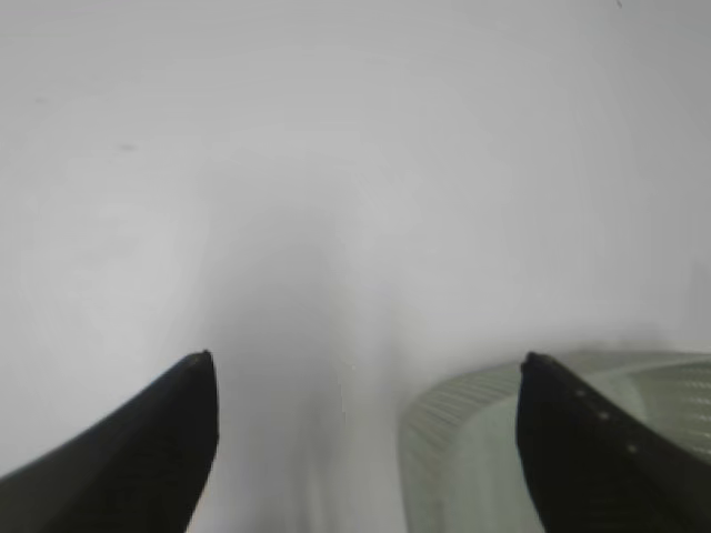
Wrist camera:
Prompt: please estimate depth for the point at [196, 156]
Round it. Say it as you would aloud.
Response: thirty centimetres

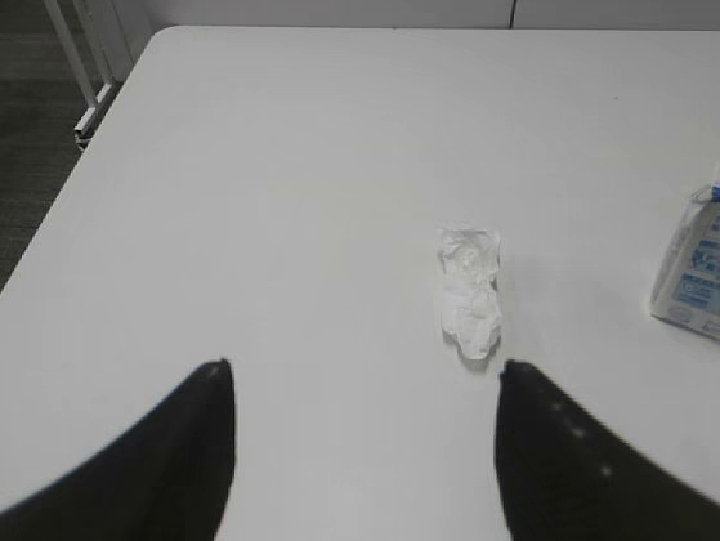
Prompt: please estimate depth for the point at [358, 340]
Round it. Say it as you would aloud.
Response: forty-two centimetres

